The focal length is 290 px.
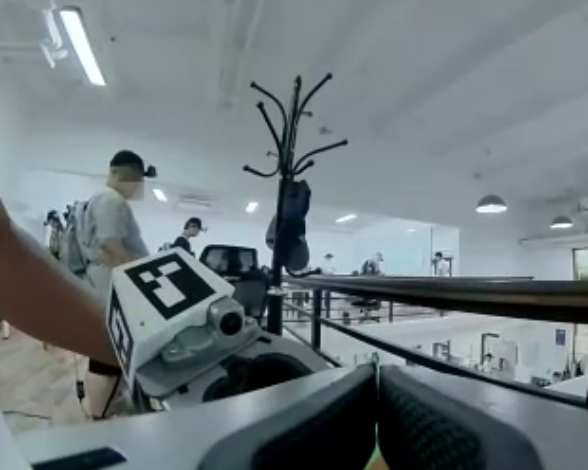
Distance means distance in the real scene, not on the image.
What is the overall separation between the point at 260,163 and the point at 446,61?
3998mm

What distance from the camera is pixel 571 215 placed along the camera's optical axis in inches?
211.45

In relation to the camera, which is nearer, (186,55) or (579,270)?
(186,55)

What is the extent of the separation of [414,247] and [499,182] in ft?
9.551

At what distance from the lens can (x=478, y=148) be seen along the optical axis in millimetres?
5168

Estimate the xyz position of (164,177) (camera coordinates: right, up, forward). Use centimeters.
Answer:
(-272.1, 115.8, 593.3)

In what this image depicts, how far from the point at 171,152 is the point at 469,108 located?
19.173 ft

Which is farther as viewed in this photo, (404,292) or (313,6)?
(313,6)

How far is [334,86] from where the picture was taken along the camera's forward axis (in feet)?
14.387

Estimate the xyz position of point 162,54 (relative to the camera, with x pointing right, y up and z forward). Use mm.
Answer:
(-2087, 2613, 3859)

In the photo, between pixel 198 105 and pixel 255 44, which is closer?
pixel 255 44

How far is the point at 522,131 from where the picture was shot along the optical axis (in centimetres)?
422.4

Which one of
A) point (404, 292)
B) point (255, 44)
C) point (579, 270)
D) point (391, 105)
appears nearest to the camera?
point (404, 292)

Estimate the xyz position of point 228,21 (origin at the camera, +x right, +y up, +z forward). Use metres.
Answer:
(-0.925, 2.550, 3.082)

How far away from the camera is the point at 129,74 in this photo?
14.194 ft

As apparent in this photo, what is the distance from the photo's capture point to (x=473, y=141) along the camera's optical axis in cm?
496.8

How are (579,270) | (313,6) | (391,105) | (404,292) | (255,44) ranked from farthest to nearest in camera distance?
(579,270) → (391,105) → (255,44) → (313,6) → (404,292)

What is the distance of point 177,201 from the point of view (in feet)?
23.198

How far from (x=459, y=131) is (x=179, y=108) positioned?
547.5cm

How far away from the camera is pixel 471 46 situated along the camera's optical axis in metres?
2.907

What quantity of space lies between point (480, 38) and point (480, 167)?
3.887 metres

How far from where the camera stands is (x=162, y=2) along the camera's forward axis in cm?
294.9

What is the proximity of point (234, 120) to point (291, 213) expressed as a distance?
491.1 cm
